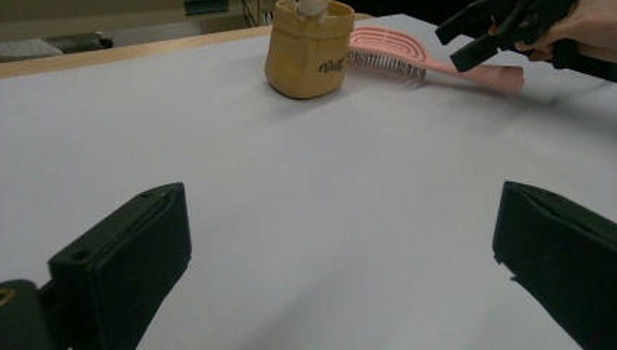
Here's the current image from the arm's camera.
Input: How far does the spot at pixel [175, 296] lie from the point of view of this shot? Use centimeters. A rough figure will do.
Output: Maybe 15 centimetres.
Input: Looking at this photo, is the spot at pixel [547, 53] farther from the camera than the spot at pixel [274, 311]? Return a boolean.
Output: True
Input: hey which is further back, the spot at pixel [355, 258] or the spot at pixel [223, 322]
Output: The spot at pixel [355, 258] is further.
Input: What's the depth to the spot at pixel [330, 223]? Use centimeters. A rough figure will do.
Output: The camera is 19 centimetres from the spot at pixel [330, 223].
Input: Checking: how far is the spot at pixel [355, 151] from my camera right now? Use centimeters. A rough figure will do.
Output: The depth is 26 centimetres.
Input: Not the pixel distance, the real one: how far is the spot at pixel [355, 258] from the spot at pixel [175, 296]? Use centimeters. A rough figure will do.
Output: The distance is about 9 centimetres.
